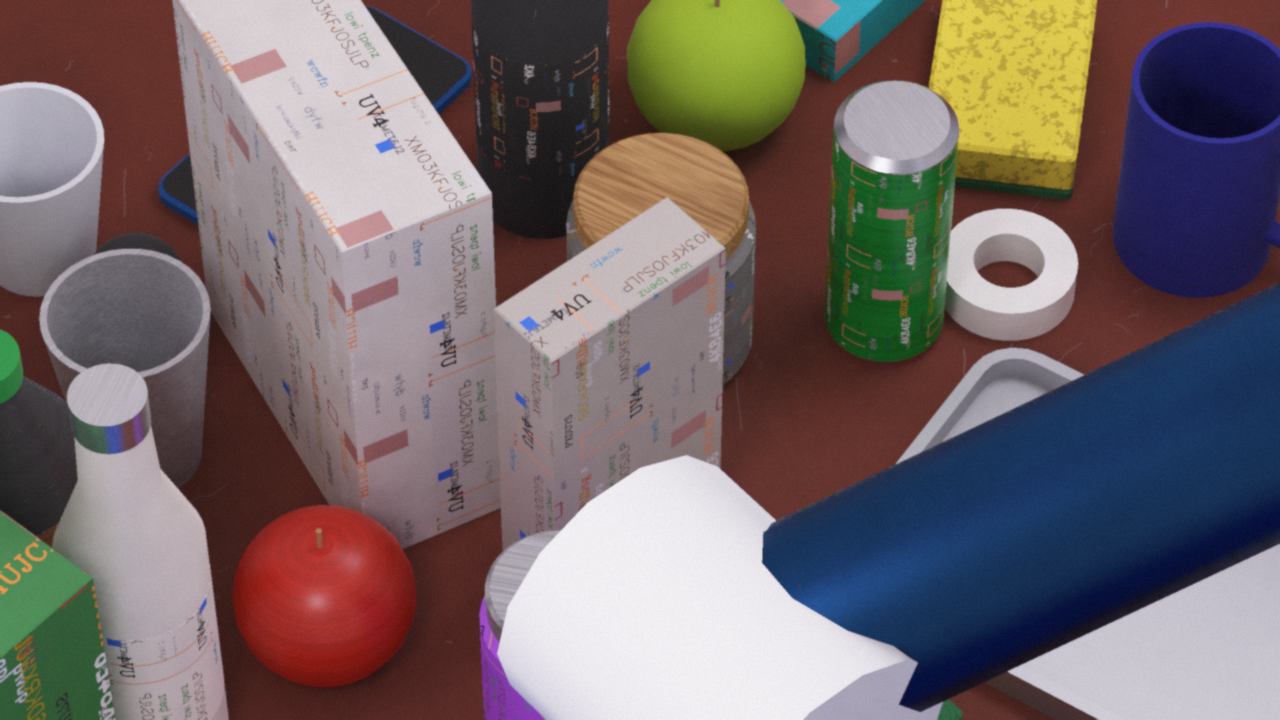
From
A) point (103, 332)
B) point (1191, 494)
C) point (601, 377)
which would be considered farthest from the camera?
point (103, 332)

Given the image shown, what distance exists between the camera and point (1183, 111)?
2.01 m

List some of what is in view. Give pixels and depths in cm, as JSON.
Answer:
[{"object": "cup", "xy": [46, 184], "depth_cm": 202.1}]

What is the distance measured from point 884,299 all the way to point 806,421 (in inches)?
2.57

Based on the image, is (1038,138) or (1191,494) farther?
(1038,138)

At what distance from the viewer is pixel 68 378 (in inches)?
73.57

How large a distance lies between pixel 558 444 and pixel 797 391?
7.91 inches

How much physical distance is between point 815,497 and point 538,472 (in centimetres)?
16.2

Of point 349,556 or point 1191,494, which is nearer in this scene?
point 1191,494

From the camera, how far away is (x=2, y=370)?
68.41 inches

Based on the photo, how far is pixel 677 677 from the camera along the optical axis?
1.43 meters

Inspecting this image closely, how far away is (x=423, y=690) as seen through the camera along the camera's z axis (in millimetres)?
1871

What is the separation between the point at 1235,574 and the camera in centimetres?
190.5

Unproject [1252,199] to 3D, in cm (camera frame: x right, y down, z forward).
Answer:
(26.8, -7.0, 196.1)

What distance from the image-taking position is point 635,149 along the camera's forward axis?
6.334 ft

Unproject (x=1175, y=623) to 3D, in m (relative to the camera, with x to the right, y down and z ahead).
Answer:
(0.226, 0.111, 1.889)

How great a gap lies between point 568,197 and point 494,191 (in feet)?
0.11

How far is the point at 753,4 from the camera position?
201.9cm
